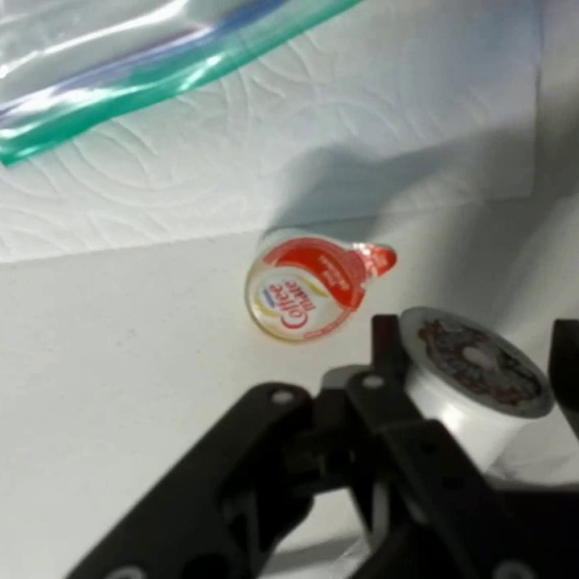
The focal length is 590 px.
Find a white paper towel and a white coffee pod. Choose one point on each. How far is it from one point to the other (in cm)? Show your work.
White paper towel: at (186, 193), depth ≈ 18.3 cm
White coffee pod: at (484, 370), depth ≈ 16.0 cm
Gap across the image ≈ 10.2 cm
Depth gap = 18.3 - 16.0 = 2.3 cm
Straight-line distance = √(gap across the image² + depth gap²) = √(10.2² + 2.3²) = 10.5 cm
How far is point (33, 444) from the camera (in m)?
0.20
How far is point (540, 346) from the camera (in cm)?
22.2
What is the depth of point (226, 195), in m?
0.18
